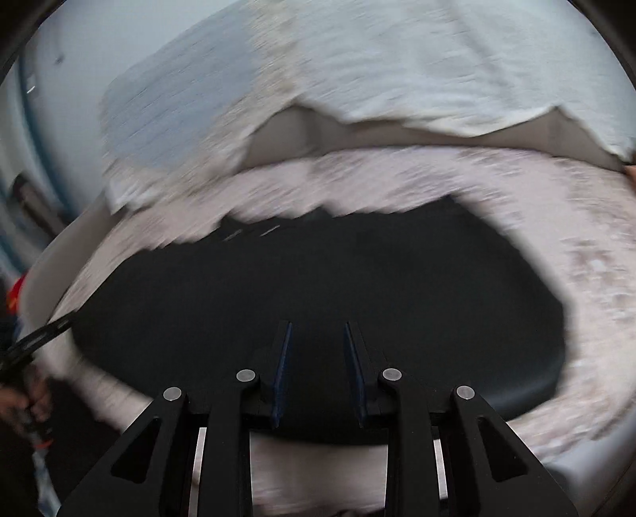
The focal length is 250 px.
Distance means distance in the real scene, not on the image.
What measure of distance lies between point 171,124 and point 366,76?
0.502 m

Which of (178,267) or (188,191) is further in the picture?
(188,191)

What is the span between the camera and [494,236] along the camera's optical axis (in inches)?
7.92

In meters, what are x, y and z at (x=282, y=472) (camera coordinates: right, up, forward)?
(-0.026, -0.155, 0.135)

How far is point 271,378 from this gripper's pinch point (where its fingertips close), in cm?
5.3

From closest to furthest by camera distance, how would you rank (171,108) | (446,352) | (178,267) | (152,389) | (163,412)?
(163,412) → (446,352) → (152,389) → (178,267) → (171,108)

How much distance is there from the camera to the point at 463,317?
153mm

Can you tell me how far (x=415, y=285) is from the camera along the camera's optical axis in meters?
0.185

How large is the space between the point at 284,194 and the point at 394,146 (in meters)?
0.274

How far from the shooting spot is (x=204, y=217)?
1.487 feet

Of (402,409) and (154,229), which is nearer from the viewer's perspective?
(402,409)

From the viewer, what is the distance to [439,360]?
13.6 centimetres

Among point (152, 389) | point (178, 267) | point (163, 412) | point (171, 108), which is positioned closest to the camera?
point (163, 412)

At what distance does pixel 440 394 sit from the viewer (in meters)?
0.068

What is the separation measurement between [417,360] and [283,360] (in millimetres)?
96

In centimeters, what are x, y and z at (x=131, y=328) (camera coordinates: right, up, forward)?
(-21.5, -7.2, 21.9)

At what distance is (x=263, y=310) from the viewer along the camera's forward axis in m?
0.220

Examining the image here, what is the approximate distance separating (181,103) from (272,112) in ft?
0.850

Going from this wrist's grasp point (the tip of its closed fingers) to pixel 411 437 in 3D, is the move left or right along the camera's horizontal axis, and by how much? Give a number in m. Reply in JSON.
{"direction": "right", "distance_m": 0.024}

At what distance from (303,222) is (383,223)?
0.373 ft

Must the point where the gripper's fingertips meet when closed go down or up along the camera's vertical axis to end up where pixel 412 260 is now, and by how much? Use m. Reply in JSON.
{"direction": "up", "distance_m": 0.042}

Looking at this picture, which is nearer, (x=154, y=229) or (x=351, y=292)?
(x=351, y=292)

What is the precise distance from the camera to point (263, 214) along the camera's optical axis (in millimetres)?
413

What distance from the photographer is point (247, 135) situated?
19.61 inches

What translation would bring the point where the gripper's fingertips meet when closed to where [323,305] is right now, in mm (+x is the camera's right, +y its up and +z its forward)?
(5, 5, 72)

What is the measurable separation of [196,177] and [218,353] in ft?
1.702

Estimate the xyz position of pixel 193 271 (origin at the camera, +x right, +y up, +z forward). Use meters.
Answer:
(-0.153, -0.006, 0.281)
